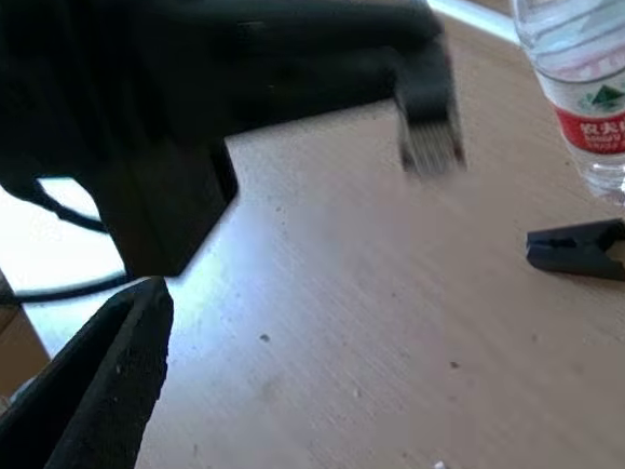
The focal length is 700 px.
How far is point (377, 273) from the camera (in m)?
0.478
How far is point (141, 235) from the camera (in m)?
0.192
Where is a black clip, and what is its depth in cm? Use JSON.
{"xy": [565, 250], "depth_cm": 39.1}
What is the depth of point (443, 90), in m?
0.140
